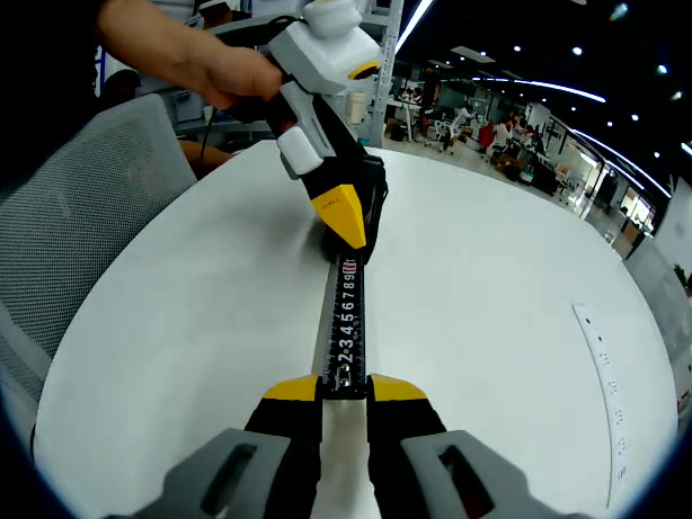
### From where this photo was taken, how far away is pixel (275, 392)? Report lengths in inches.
About 3.2 inches

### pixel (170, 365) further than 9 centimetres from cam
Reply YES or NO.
YES

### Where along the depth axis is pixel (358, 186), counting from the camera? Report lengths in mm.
About 176 millimetres

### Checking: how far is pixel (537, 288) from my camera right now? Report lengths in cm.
About 22.5 centimetres

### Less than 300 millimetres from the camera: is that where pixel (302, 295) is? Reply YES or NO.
YES

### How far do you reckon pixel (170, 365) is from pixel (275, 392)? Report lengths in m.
About 0.105 metres

